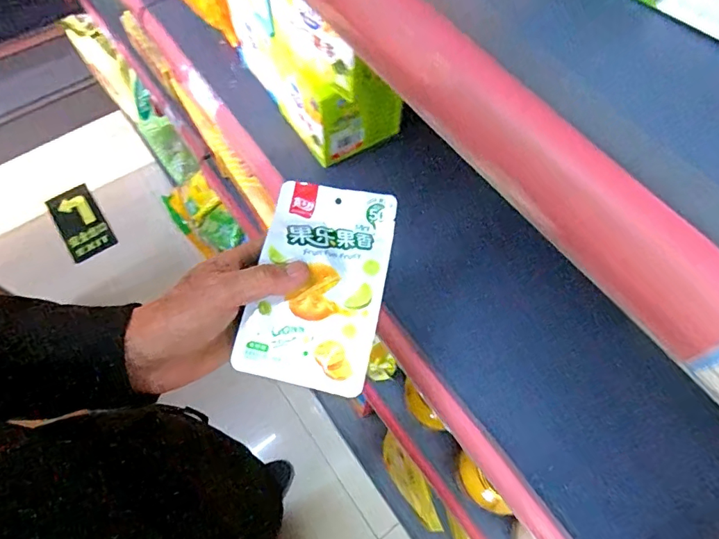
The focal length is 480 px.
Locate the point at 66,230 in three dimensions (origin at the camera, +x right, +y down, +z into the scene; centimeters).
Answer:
(-101.0, -13.3, 165.1)

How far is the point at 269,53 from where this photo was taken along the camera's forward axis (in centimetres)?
52.9

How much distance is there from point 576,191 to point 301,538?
51.30 inches

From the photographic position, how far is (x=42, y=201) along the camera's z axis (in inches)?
68.84

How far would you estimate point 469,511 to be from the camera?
2.387 feet

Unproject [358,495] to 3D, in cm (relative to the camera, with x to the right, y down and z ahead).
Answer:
(-0.4, 61.5, 130.5)

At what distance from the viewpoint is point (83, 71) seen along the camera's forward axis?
64.17 inches

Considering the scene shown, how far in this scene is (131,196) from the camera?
171.0 centimetres

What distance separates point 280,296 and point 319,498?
44.66 inches

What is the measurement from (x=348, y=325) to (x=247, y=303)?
74mm

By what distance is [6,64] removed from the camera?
168.2 cm

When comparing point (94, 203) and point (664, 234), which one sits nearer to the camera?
point (664, 234)

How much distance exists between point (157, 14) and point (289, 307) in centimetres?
60.6

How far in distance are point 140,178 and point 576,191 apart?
5.897 feet

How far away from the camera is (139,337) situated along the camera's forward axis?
1.025 feet

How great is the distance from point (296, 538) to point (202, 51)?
1146mm

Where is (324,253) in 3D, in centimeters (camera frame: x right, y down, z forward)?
(-2.7, -1.2, 36.2)

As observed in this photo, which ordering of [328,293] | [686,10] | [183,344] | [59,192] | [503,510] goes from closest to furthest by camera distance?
[686,10] → [183,344] → [328,293] → [503,510] → [59,192]

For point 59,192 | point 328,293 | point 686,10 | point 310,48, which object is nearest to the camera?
point 686,10

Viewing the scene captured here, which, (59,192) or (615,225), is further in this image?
(59,192)

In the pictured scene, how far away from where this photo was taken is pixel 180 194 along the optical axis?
4.526ft

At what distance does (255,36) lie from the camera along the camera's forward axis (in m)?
0.54

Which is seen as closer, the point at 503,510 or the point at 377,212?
the point at 377,212
